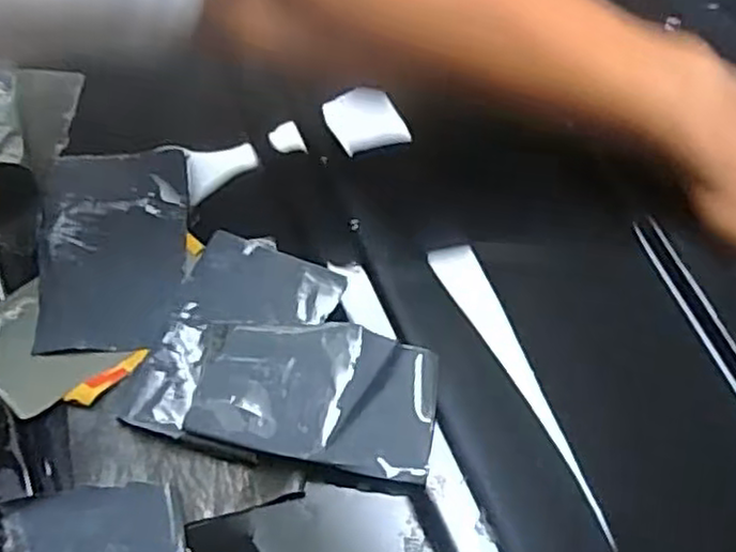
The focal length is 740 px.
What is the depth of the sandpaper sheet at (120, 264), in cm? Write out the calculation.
Opposite edges: (110, 155), (110, 353)
Actual span ≈ 10.4 cm
Span in pixels = 353 - 155 = 198 px
Distance from the camera = focal length * actual span / span in pixels = 740 * 10.4 / 198 = 38.9 cm
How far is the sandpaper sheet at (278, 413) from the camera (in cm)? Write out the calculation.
Opposite edges: (118, 415), (428, 474)
Actual span ≈ 14.9 cm
Span in pixels = sqrt((428 - 118)^2 + (474 - 415)^2) = 316 px
Distance from the camera = focal length * actual span / span in pixels = 740 * 14.9 / 316 = 34.9 cm
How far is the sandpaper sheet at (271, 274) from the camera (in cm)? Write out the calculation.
Opposite edges: (183, 285), (345, 285)
Actual span ≈ 8.4 cm
Span in pixels = 345 - 183 = 162 px
Distance from the camera = focal length * actual span / span in pixels = 740 * 8.4 / 162 = 38.4 cm
